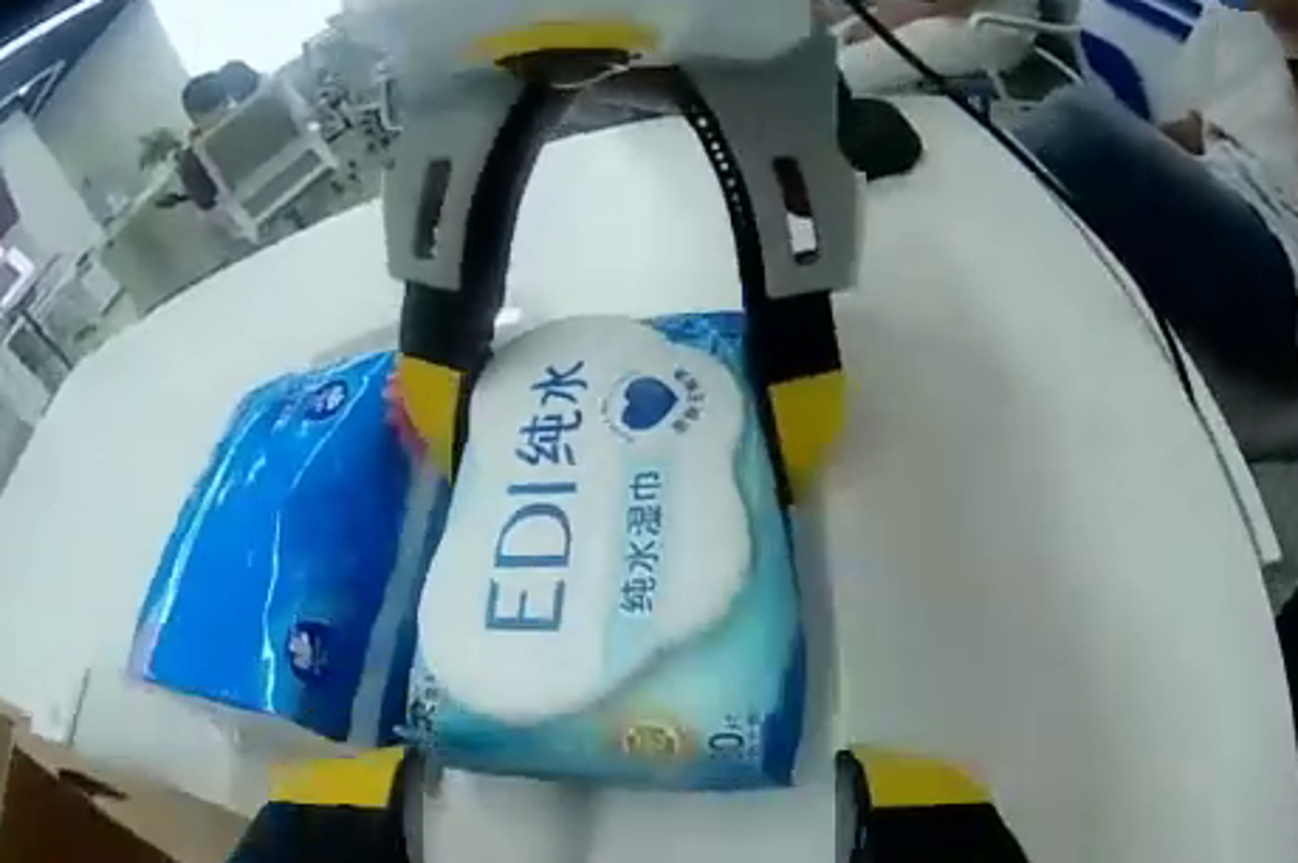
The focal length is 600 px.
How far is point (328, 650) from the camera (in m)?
0.144
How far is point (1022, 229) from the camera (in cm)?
23.3
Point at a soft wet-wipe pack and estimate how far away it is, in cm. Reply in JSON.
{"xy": [613, 635], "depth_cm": 11.7}
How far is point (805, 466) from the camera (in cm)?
16.2
